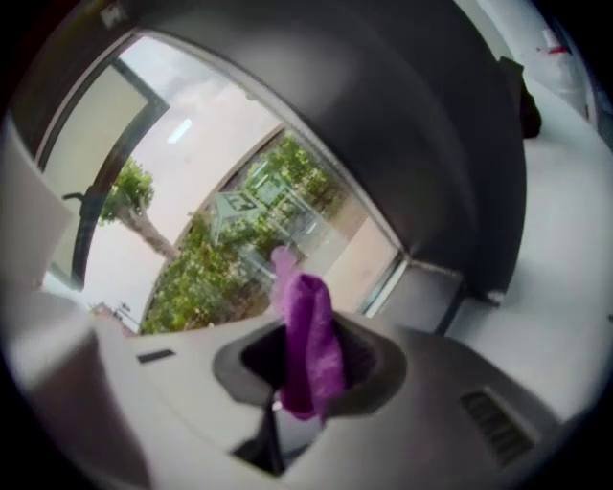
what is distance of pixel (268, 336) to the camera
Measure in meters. approx. 0.069 meters
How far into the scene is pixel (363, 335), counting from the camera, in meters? approx. 0.064 meters
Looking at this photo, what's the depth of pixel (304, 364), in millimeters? approx. 71 millimeters
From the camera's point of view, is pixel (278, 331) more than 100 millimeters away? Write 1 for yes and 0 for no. 0
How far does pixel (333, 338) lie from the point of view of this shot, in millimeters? approx. 78 millimeters
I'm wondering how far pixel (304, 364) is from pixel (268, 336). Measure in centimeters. approx. 2.9 centimeters
